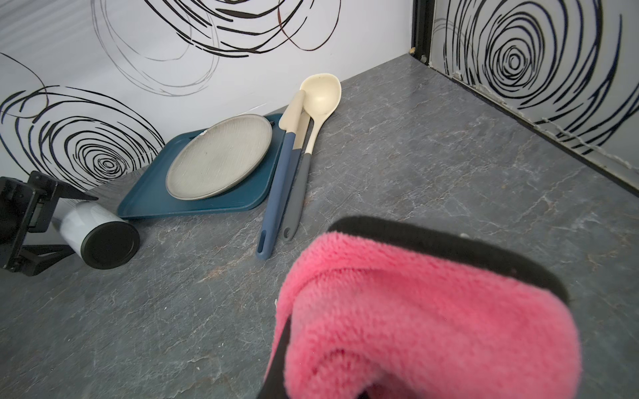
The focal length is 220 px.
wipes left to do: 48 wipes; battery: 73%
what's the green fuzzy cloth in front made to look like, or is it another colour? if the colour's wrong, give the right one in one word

pink

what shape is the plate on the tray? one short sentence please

the plate is round.

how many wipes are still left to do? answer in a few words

48 wipes

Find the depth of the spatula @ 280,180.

30.0 cm.

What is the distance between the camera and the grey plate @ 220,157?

41.0 cm.

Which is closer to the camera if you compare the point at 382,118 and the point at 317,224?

The point at 317,224.

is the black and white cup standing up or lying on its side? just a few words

lying on its side

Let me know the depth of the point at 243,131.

42.7 cm.

